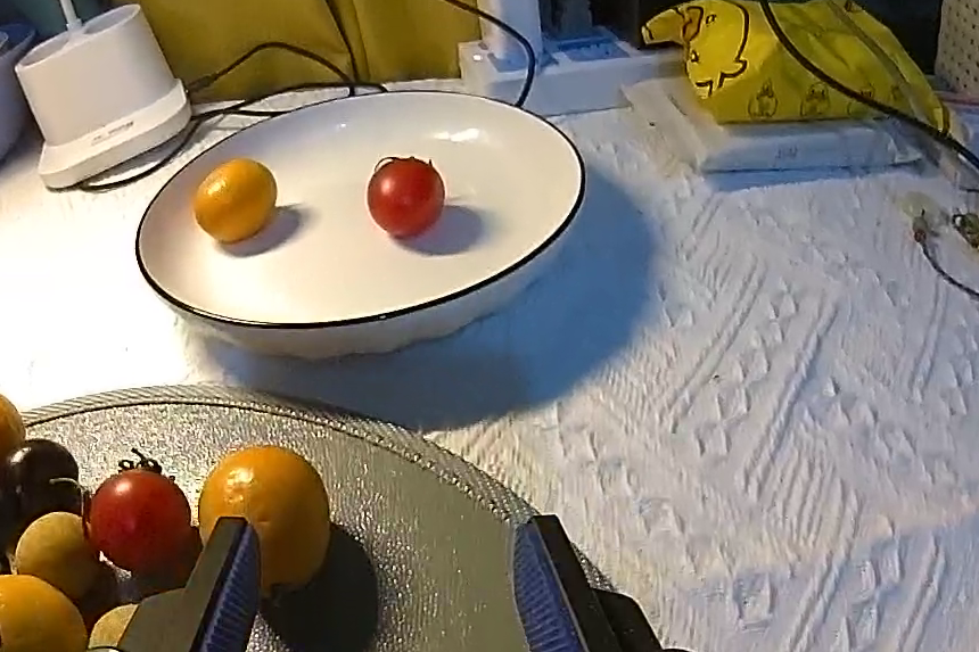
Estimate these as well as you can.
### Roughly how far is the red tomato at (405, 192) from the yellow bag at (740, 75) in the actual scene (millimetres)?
163mm

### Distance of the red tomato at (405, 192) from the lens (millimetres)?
262mm

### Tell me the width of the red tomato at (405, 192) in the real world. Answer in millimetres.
30mm

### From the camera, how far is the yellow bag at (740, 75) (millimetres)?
269mm

